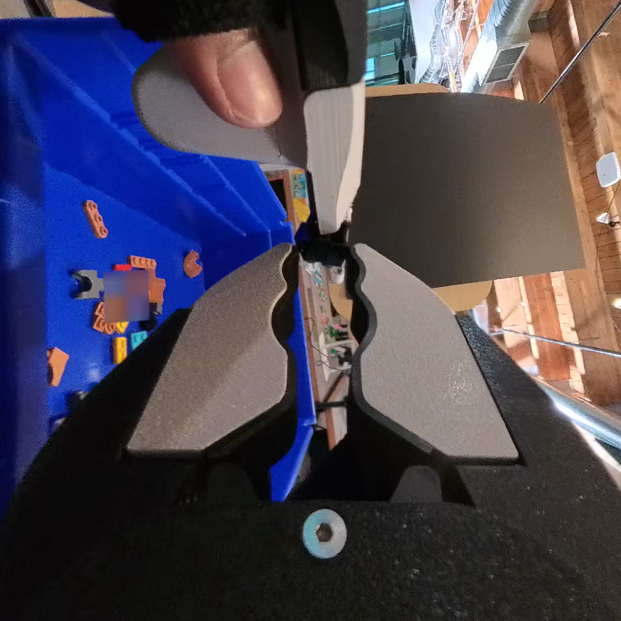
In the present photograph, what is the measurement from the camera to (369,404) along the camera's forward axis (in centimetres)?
7.4

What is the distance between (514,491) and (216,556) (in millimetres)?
45

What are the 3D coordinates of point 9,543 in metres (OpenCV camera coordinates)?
(-0.041, 0.031, 0.057)

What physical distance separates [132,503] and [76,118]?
17.7cm

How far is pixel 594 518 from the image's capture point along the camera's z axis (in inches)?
2.29

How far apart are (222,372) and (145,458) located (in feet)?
0.07

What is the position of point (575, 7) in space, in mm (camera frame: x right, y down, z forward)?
(2293, -2621, 2878)

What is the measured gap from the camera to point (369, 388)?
0.08 meters

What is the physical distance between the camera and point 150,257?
0.30m

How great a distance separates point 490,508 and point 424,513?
1.2 cm

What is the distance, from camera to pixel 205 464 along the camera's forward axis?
66mm

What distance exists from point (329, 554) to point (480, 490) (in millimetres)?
26

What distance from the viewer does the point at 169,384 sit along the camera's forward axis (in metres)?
0.08

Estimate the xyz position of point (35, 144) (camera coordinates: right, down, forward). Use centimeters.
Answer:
(-9.6, -5.9, 13.0)

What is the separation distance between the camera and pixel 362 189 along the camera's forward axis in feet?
1.67

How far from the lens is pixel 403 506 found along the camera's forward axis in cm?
5.6

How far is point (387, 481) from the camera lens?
0.08 meters

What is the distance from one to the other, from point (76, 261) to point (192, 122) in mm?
161
